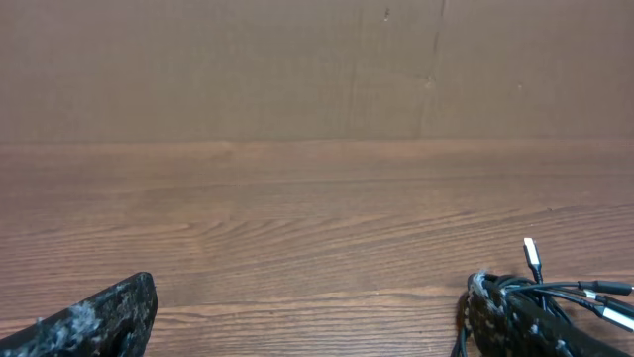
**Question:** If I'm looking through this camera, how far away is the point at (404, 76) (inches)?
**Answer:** 23.6

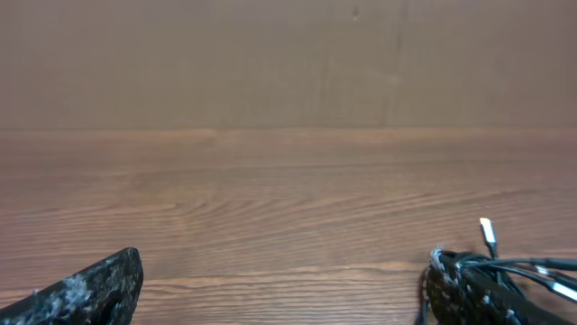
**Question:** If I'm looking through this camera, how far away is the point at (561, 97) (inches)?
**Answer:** 26.9

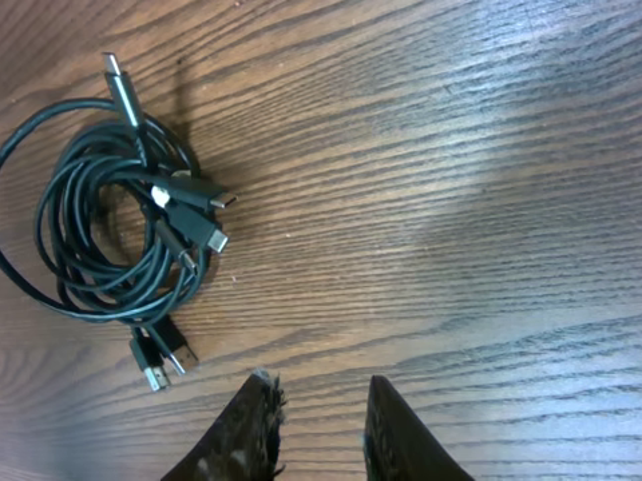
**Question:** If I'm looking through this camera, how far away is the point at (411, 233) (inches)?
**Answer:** 6.8

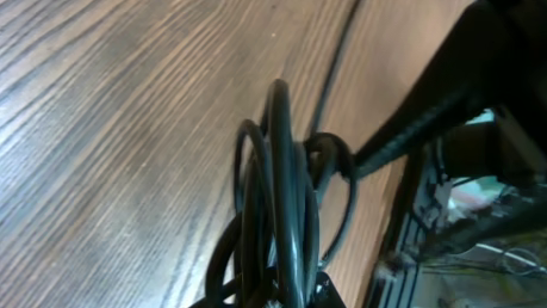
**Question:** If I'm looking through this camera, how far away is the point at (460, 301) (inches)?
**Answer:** 69.1

